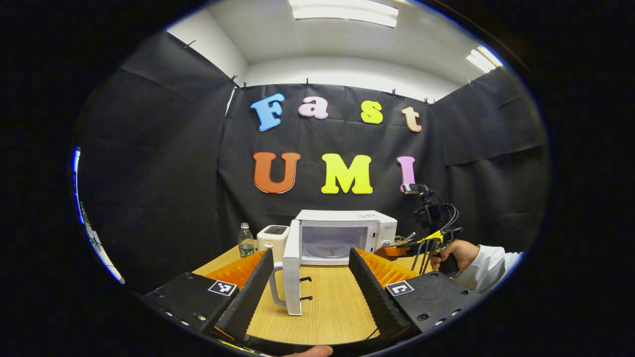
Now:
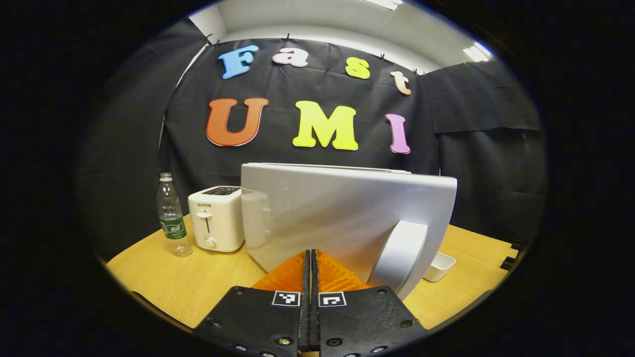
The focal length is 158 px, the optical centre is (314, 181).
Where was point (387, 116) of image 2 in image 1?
[398, 159]
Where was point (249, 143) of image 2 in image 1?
[289, 191]
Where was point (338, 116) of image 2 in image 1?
[356, 165]
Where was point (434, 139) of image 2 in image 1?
[444, 171]
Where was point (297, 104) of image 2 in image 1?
[323, 157]
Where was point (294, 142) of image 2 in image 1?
[323, 190]
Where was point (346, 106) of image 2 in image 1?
[362, 155]
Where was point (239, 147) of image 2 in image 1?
[281, 193]
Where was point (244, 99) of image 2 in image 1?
[281, 154]
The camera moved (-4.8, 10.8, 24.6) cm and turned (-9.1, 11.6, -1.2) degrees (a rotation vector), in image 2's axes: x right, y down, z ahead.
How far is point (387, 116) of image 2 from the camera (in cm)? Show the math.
In image 1: (398, 159)
Lens distortion: too large to triangulate
Depth by eye ≈ 78.6 cm
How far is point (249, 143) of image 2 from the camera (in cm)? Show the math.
In image 1: (289, 191)
Lens distortion: too large to triangulate
Depth by eye ≈ 66.4 cm
